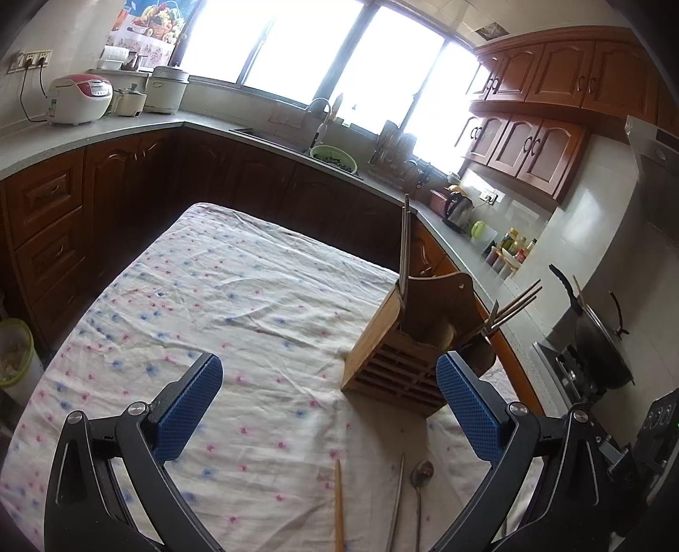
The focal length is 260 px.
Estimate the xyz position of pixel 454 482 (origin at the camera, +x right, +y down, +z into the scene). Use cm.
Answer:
(16.7, 26.5, 23.3)

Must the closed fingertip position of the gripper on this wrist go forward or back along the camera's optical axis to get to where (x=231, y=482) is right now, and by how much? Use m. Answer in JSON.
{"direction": "forward", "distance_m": 0.035}

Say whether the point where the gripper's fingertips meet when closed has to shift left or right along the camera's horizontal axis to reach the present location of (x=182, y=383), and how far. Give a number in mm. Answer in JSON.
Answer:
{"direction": "left", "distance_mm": 52}

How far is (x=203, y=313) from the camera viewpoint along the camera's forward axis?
309 millimetres

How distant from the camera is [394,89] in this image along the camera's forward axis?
1.619 m

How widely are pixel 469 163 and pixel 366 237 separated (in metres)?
1.304

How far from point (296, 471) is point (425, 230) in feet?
4.133

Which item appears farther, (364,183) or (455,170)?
(455,170)

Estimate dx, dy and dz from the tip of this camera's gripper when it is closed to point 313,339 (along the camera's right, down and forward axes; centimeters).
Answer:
(-1.8, 5.0, 23.1)

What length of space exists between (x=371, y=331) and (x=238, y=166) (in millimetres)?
1277

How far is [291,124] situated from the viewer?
1.604 meters

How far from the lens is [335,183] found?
1.322 m

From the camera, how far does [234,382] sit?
9.98 inches

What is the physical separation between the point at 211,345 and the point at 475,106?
2.087 metres

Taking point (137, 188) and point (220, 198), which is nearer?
point (137, 188)

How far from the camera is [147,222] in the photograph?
122.2 centimetres

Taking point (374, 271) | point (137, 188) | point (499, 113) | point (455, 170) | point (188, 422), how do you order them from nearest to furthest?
point (188, 422), point (374, 271), point (137, 188), point (499, 113), point (455, 170)

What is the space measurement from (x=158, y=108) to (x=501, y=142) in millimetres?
2020

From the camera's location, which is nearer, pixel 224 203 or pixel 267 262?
pixel 267 262

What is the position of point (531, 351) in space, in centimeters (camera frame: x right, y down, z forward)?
(56.4, 20.1, 53.8)

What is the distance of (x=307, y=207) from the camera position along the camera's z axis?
1399mm

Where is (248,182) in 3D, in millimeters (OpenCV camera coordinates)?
(-421, -519, 1310)

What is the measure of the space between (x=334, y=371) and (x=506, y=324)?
57.7cm

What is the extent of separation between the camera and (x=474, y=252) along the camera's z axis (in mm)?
1225

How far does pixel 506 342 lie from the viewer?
0.596m

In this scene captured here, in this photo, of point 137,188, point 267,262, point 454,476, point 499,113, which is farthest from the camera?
point 499,113

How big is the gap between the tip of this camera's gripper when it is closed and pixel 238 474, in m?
0.166
